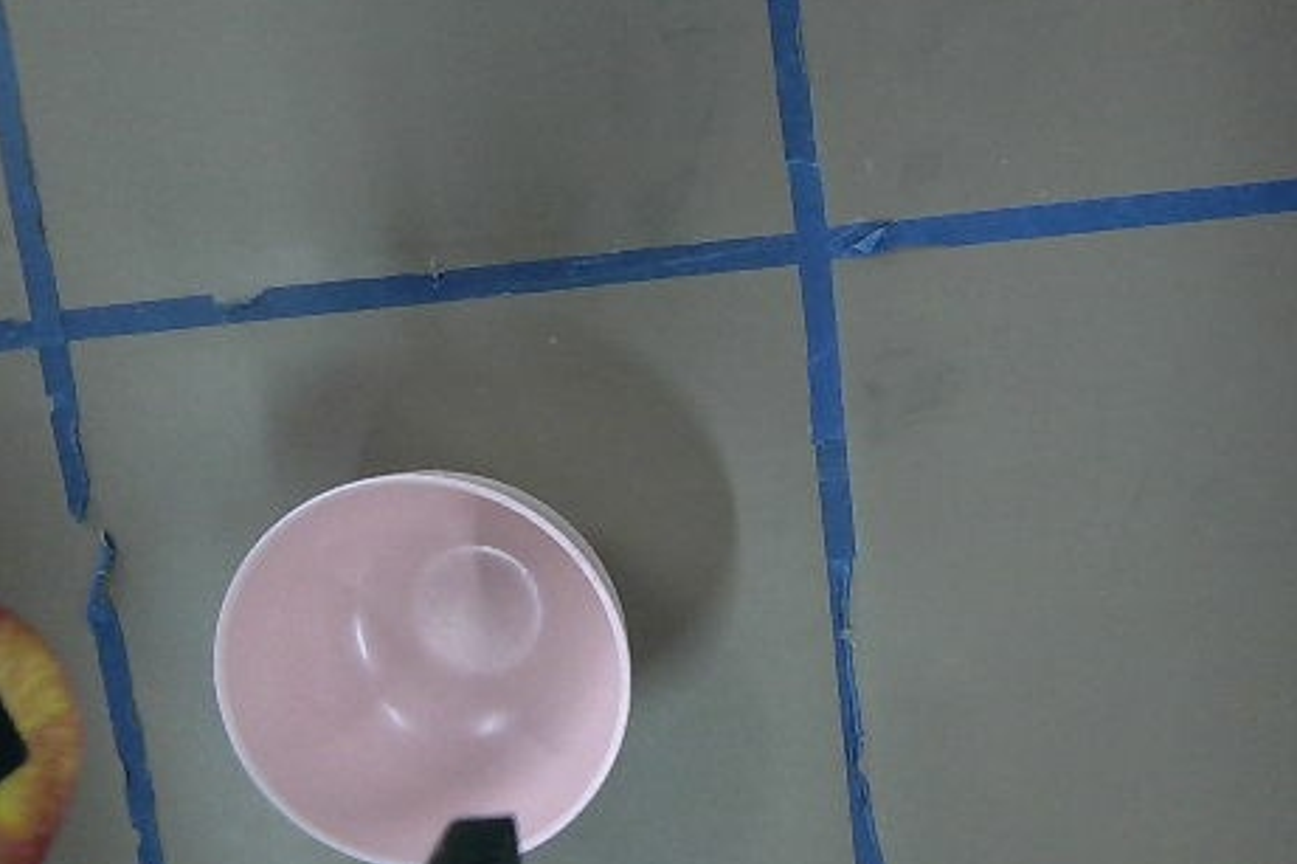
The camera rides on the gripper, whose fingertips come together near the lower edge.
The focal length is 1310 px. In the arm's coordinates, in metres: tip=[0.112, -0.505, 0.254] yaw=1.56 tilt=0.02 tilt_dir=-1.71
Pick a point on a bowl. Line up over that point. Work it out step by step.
Bowl: pixel (423, 662)
Going straight down, the gripper lands at: (871, 471)
Offset right in the picture: about -0.148 m
Offset up in the picture: about -0.063 m
Picture right, in the arm's axes = (cos(yaw), sin(yaw)) = (cos(1.56), sin(1.56)) = (0.011, 1.000)
Picture up, in the arm's axes = (-sin(yaw), cos(yaw)) = (-1.000, 0.011)
Move = offset right * picture right + offset up * picture up = -0.148 * (0.011, 1.000) + (-0.063) * (-1.000, 0.011) = (0.061, -0.149) m
Goal = tip + move = (0.112, -0.505) + (0.061, -0.149) = (0.173, -0.654) m
Distance to move = sqrt(0.061^2 + (-0.149)^2) = 0.161 m
Lined up to begin with (within 0.02 m)? 0.161 >= 0.02, so no
